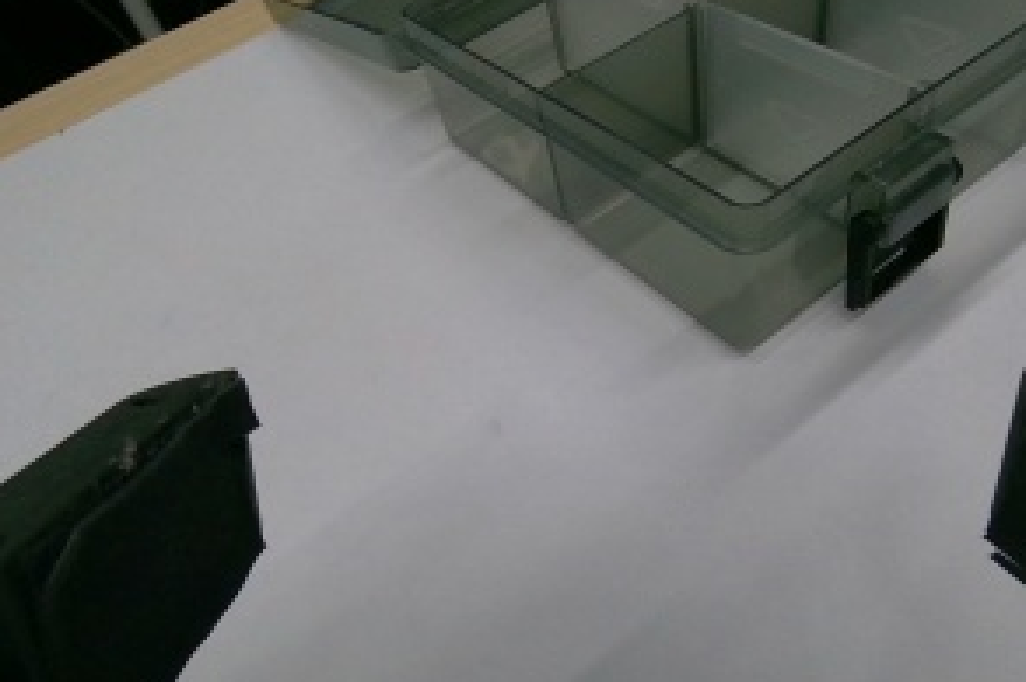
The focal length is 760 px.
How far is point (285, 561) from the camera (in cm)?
15.5
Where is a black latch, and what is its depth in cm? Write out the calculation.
Position in the image: (901, 190)
Endpoints: (874, 297), (918, 139)
Apparent size = sqrt((918 - 874)**2 + (297 - 139)**2) = 164 px
True size ~ 3.3 cm
Depth = focal length * true size / apparent size = 760 * 3.3 / 164 = 15.3 cm
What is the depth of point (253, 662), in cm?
14.2
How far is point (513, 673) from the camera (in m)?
0.133
